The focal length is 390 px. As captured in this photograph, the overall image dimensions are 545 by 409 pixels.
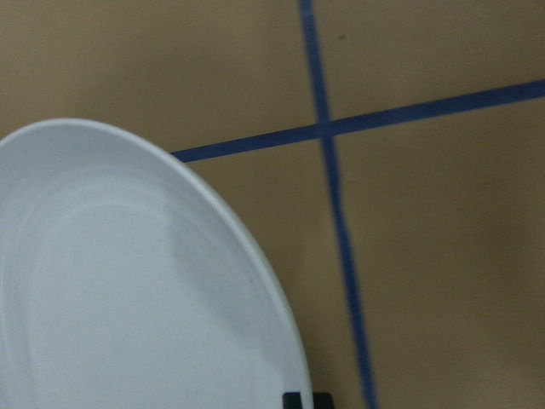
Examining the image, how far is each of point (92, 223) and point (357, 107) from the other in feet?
0.584

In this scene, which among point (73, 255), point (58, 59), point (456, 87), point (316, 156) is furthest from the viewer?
point (58, 59)

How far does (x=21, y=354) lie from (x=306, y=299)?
181 millimetres

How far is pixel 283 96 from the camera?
27.9cm

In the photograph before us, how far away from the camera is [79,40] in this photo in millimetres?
331

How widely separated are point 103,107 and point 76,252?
6.49 inches

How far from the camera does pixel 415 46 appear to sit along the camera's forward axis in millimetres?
246

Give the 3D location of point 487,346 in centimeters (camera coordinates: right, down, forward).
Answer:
(13.5, 9.1, 24.9)

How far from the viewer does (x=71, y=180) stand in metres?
0.214

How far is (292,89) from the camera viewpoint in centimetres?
27.6

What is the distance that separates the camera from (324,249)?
0.282 metres

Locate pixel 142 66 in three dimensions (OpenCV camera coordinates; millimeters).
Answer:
(-104, -109, 313)

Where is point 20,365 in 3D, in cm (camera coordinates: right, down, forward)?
(-14.3, 9.2, 22.2)

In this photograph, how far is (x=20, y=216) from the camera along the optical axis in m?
0.214

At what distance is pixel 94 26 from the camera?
1.064ft

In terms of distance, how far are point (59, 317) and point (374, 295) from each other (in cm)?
19.6

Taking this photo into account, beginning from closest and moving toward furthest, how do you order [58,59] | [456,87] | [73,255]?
[73,255]
[456,87]
[58,59]

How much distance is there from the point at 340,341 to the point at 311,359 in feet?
0.089

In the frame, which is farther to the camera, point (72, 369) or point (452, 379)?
point (452, 379)

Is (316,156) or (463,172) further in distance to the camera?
(316,156)

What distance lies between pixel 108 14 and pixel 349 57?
20.1 cm

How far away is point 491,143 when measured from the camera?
23.9 centimetres

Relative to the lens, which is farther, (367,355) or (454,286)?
(367,355)
